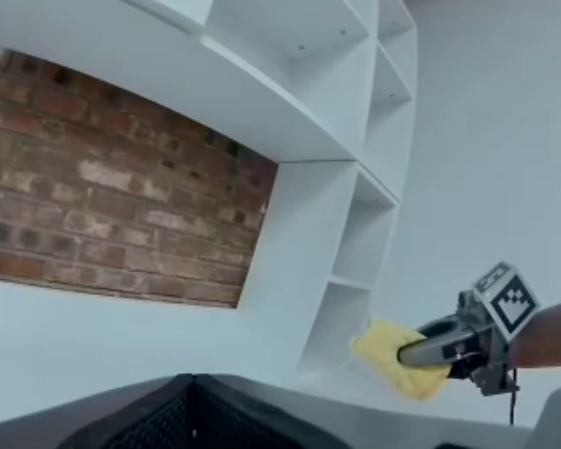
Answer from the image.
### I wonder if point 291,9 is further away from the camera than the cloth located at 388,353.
Yes.

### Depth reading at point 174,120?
23.0 inches.

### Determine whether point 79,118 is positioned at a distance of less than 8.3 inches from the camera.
No.

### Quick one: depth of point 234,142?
28.5 inches.

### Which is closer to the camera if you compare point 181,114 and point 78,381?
Point 78,381.

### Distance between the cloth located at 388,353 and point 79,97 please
28.0 inches.

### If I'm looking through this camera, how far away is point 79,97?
16.4 inches.

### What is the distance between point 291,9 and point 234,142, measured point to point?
14.5 inches.

